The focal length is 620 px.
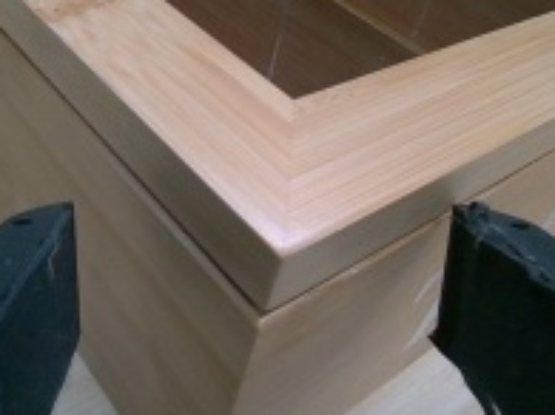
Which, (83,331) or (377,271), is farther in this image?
(83,331)

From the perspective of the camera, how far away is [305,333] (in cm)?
8.8

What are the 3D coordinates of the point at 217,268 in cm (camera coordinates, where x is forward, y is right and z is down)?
(7.9, -0.8, 0.8)

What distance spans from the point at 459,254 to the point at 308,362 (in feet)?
0.09

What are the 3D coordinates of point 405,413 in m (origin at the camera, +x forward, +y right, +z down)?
(0.163, 0.032, 0.053)

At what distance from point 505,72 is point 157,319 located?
0.232 ft

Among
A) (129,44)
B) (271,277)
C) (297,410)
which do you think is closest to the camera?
(271,277)

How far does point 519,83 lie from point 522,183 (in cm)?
1.8

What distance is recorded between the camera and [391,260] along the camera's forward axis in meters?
0.09

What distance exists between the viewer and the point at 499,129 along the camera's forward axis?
9.6 centimetres

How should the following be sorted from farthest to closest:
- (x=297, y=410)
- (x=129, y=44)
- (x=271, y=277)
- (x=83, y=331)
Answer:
(x=83, y=331) → (x=297, y=410) → (x=129, y=44) → (x=271, y=277)

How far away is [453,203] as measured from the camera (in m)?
0.10

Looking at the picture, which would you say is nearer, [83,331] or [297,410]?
[297,410]

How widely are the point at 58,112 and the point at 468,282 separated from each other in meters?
0.07

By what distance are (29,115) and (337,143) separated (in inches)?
2.47

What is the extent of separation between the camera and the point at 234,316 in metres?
0.08

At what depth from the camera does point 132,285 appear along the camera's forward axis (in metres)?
0.10

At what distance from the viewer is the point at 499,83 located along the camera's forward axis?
0.347 feet

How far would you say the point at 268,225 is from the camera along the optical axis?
0.07 meters

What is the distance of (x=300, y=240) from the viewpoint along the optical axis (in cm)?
7.1

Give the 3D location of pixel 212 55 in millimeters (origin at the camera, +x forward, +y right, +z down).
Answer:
(94, -10, -23)

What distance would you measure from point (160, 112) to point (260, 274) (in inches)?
1.04
